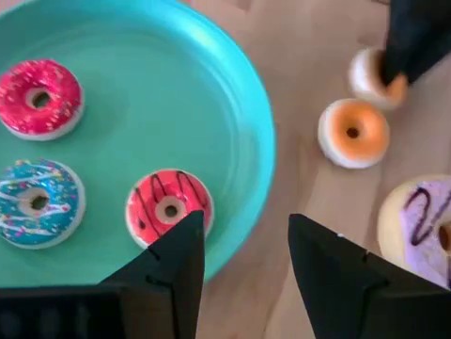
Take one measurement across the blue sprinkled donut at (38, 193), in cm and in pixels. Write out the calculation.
Physical span: about 4.6 cm
Edge pixels: (37, 162), (37, 249)
Apparent span = 249 - 162 = 87 px
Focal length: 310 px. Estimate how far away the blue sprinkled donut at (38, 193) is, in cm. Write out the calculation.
Distance from the camera = focal length * physical span / apparent span = 310 * 4.6 / 87 = 16.4 cm
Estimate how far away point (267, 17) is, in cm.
23.3
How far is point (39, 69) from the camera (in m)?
0.176
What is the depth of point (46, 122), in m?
0.173
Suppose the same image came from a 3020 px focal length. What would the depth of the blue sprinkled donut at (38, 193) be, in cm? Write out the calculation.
Distance from the camera = focal length * physical span / apparent span = 3020 * 4.6 / 87 = 159.7 cm
